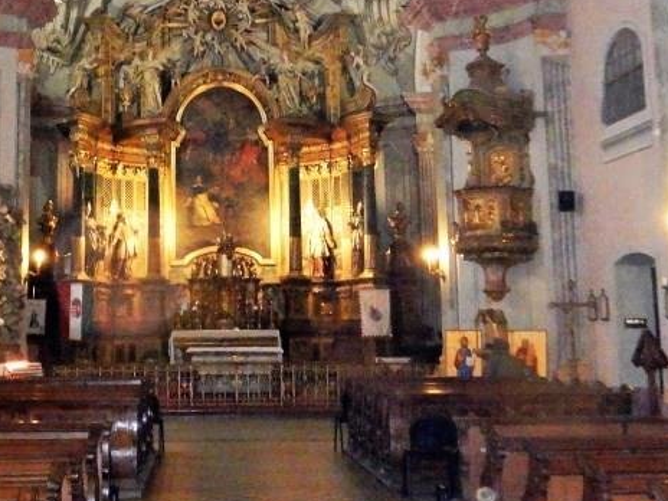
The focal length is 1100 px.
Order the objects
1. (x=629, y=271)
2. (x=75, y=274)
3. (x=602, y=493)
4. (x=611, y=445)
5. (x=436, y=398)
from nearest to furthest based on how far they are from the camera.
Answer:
(x=602, y=493) < (x=611, y=445) < (x=436, y=398) < (x=629, y=271) < (x=75, y=274)

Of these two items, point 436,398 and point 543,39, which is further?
point 543,39

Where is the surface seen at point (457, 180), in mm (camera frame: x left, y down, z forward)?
(-1825, -1058, 16639)

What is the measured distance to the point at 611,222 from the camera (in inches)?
560

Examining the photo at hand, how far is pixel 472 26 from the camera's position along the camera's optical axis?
1643 cm

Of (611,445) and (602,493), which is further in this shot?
(611,445)

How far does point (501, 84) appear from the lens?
1572cm

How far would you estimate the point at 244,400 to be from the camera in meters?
17.9

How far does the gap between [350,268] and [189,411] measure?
670cm

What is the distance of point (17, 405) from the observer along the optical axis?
30.7 ft

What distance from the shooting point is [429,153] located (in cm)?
2039

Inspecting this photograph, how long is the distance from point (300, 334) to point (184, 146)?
4.84m

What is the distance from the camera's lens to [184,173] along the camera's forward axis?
78.0ft

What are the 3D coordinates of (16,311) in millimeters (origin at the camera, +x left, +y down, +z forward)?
(4550, 886, 15511)

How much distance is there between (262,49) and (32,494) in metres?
20.2

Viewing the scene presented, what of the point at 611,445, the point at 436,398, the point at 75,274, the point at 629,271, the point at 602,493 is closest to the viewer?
the point at 602,493

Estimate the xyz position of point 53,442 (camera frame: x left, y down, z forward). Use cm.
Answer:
(170, 117, 666)

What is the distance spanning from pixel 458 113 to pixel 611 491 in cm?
1083

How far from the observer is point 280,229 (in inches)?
940

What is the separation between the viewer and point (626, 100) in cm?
1383

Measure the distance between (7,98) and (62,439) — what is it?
1044cm

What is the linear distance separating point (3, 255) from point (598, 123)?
8368mm

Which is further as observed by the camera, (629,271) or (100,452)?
(629,271)
